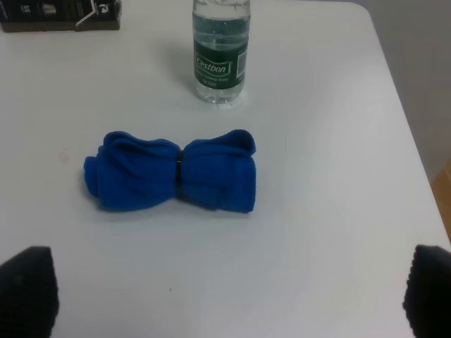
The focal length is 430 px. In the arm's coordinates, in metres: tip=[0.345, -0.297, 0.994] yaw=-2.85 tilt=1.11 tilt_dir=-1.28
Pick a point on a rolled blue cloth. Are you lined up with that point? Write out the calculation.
Rolled blue cloth: pixel (174, 171)
Where the gripper would land, going straight down: below the picture
Error right in the picture ~ -0.039 m
Error up in the picture ~ 0.203 m
Picture right, in the arm's axes = (cos(yaw), sin(yaw)) = (cos(-2.85), sin(-2.85)) = (-0.958, -0.287)
Picture up, in the arm's axes = (-sin(yaw), cos(yaw)) = (0.287, -0.958)
Move = error right * picture right + error up * picture up = -0.039 * (-0.958, -0.287) + 0.203 * (0.287, -0.958) = (0.096, -0.183) m
Goal = tip + move = (0.345, -0.297) + (0.096, -0.183) = (0.441, -0.480) m
Distance to move = sqrt(0.096**2 + (-0.183)**2) = 0.207 m
Lined up (within 0.02 m)? 0.207 >= 0.02, so no
